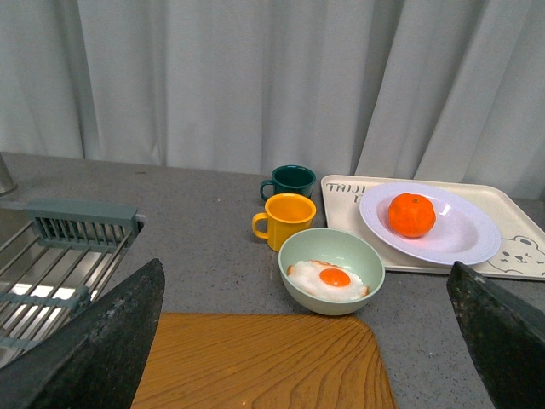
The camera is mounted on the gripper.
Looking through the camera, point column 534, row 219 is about 0.653m away.
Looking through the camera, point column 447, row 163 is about 0.679m away.
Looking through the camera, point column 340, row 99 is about 0.623m away.
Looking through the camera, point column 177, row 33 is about 0.582m away.
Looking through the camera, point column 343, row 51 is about 0.577m away.
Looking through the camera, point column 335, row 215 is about 0.619m away.
